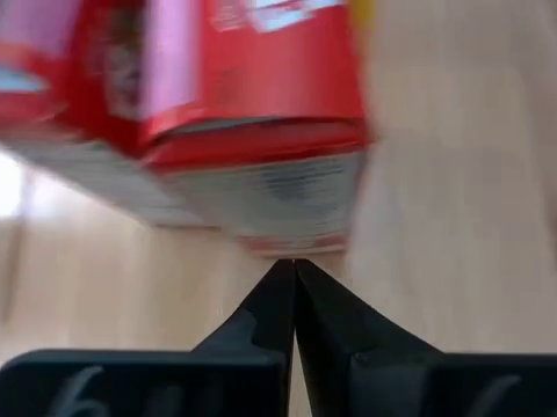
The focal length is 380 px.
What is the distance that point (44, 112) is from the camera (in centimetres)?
8.0

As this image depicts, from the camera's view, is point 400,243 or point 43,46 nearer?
point 43,46

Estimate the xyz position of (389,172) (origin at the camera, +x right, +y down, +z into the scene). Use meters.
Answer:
(0.053, -0.017, 0.181)

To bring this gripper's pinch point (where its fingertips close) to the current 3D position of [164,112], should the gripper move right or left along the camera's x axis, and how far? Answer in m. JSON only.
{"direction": "left", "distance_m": 0.027}

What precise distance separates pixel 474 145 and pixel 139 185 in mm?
150

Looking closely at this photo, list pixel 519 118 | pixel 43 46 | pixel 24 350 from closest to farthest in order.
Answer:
pixel 43 46 < pixel 519 118 < pixel 24 350

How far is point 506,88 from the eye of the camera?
0.605ft

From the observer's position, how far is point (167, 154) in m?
0.074

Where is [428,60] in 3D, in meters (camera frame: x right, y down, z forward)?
(0.076, -0.075, 0.195)

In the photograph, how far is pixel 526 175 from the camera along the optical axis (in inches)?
6.76

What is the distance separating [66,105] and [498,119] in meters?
0.182

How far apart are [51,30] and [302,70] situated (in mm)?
54

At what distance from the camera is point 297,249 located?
0.538 ft

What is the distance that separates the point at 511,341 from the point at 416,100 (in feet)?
0.381

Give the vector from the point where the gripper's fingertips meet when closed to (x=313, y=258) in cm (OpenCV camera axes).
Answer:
(1.1, 0.3, 6.6)

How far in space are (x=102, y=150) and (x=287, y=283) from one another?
59 millimetres

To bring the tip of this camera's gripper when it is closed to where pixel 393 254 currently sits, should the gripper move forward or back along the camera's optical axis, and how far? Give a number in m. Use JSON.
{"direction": "forward", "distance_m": 0.061}

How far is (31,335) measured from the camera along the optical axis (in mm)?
232

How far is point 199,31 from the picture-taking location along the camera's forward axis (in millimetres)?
73

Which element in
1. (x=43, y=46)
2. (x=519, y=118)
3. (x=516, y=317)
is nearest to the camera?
(x=43, y=46)

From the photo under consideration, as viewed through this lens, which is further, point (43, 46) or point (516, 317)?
point (516, 317)

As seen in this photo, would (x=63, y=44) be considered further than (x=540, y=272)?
No

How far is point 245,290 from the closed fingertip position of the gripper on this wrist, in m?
0.073

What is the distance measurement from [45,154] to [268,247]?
9.1 cm

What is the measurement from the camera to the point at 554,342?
0.498ft

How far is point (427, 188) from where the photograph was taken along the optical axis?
17.7 centimetres

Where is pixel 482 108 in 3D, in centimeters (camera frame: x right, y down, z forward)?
(9.7, -4.8, 18.3)
